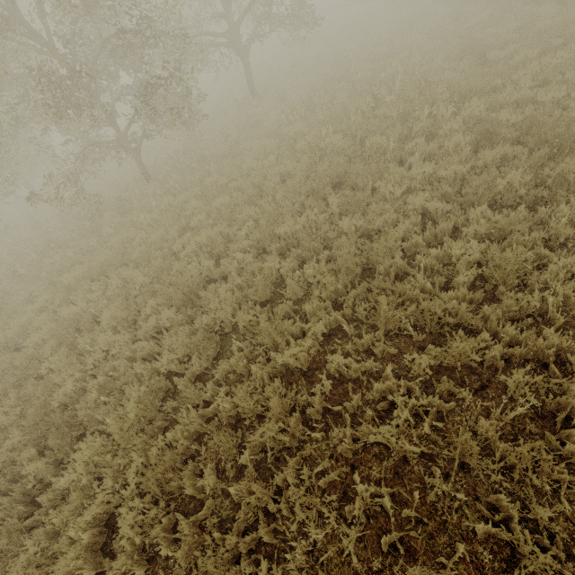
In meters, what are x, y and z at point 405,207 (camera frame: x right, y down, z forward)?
(2.55, -1.73, 6.20)

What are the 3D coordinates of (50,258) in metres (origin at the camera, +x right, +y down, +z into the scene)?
(-8.24, -1.02, 10.01)

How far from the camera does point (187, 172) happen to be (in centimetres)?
1195

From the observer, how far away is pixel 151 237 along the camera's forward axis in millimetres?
8625

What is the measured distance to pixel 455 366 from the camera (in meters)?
3.79

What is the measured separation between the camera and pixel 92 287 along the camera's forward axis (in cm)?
791

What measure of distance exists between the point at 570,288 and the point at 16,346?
11726 millimetres

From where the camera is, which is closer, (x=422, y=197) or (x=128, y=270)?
(x=422, y=197)

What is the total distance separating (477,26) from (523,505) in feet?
54.6

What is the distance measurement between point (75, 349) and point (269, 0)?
14726 mm

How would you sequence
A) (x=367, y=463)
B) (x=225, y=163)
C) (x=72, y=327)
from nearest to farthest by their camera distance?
(x=367, y=463)
(x=72, y=327)
(x=225, y=163)

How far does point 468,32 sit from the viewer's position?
38.2 feet

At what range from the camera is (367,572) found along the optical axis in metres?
2.82

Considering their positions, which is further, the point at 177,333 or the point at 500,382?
the point at 177,333

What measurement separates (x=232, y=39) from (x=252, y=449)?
18.0m

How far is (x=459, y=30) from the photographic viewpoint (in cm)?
1129

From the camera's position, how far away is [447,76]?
905 centimetres

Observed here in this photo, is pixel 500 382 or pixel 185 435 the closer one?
pixel 500 382

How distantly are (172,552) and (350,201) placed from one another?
6418mm

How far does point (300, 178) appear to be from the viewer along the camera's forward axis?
7488mm

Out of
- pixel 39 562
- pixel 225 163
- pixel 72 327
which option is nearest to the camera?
pixel 39 562

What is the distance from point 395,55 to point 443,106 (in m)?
7.89
